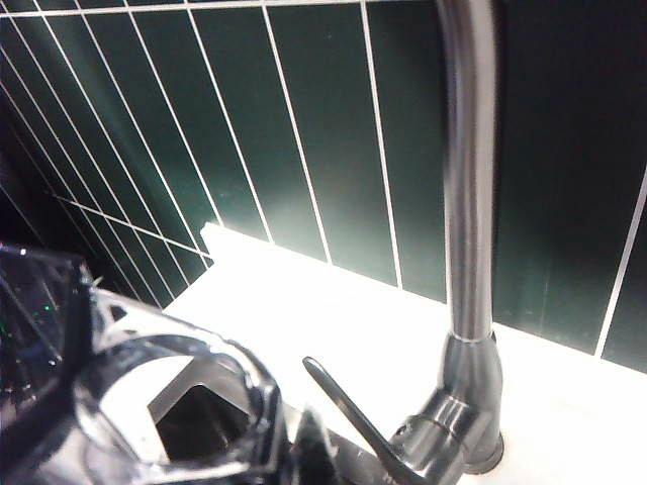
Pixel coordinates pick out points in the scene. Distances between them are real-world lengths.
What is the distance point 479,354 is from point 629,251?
10.3 centimetres

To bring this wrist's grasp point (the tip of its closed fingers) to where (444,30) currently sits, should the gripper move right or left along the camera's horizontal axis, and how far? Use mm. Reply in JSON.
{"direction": "right", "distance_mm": 47}

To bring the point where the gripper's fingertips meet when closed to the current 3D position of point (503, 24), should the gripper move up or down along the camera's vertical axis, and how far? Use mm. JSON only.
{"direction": "up", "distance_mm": 108}

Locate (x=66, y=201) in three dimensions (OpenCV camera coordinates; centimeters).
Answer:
(-45.5, -6.8, 80.0)

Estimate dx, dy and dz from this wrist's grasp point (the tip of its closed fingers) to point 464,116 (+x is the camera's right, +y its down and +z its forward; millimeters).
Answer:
(59, -84, 77)

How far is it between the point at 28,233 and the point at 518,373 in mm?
898

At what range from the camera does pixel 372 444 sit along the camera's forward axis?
265 mm

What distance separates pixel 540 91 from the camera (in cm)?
23.5

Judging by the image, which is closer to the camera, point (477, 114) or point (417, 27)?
point (477, 114)

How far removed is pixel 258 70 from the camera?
341mm

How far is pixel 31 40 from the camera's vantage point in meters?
0.52

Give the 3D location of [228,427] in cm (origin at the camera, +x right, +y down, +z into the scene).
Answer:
(-9.8, 18.3, 45.2)

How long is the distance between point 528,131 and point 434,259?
13.2 centimetres

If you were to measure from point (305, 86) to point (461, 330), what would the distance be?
0.641 ft

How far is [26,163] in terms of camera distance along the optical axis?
2.623 ft

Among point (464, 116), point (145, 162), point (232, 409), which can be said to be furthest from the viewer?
point (145, 162)

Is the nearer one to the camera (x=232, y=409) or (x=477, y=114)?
(x=477, y=114)

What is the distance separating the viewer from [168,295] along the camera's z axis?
2.608 ft

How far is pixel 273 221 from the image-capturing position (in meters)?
0.46

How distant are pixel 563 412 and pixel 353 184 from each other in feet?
0.79

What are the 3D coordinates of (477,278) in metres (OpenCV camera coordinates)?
(0.072, 0.018, 0.224)

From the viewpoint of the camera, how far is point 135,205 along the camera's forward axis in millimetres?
637

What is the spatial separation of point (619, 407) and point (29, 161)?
882 millimetres

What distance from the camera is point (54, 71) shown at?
534mm

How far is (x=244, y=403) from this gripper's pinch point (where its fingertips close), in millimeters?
341

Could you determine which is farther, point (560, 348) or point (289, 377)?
point (289, 377)

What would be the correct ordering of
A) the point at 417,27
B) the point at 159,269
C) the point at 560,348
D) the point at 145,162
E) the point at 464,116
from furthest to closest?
1. the point at 159,269
2. the point at 145,162
3. the point at 560,348
4. the point at 417,27
5. the point at 464,116
